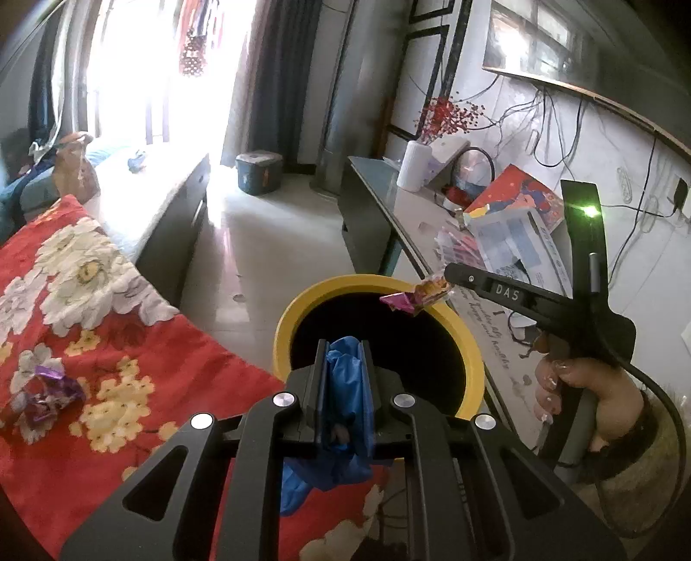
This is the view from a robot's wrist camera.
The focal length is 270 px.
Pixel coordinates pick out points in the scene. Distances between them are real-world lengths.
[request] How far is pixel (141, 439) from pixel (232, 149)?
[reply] Looks like 201.8 centimeters.
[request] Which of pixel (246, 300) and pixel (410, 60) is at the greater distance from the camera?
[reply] Pixel (410, 60), by depth.
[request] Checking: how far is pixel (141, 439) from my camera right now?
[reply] The camera is 12.5 centimeters from pixel (141, 439).
